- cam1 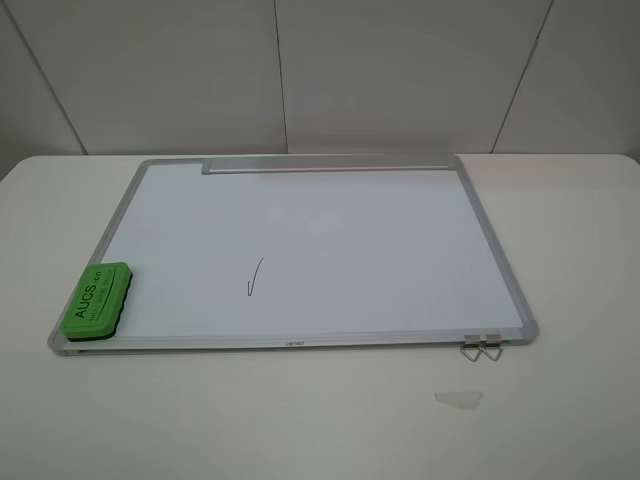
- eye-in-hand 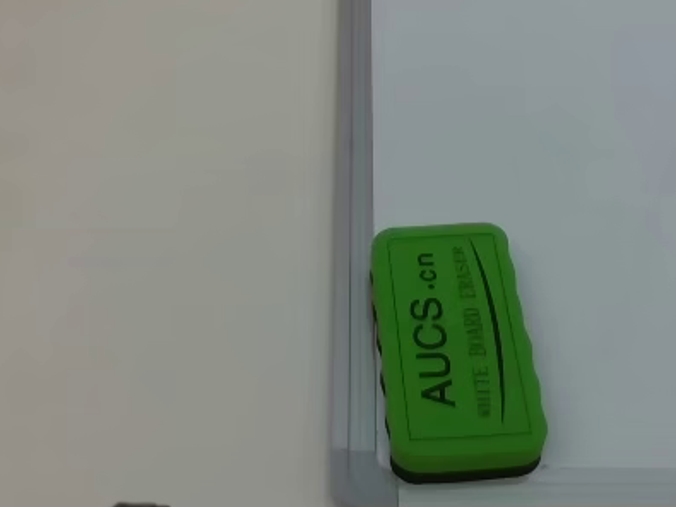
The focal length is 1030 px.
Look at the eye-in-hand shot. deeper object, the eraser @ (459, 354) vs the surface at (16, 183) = The surface at (16, 183)
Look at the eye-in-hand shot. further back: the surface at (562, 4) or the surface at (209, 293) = The surface at (562, 4)
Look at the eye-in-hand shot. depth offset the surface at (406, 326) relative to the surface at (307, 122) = -11.4 cm
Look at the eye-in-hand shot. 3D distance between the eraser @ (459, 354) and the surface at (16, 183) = 23.4 cm
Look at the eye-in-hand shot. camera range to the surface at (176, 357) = 44.6 cm
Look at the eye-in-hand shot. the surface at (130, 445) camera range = 42.1 cm
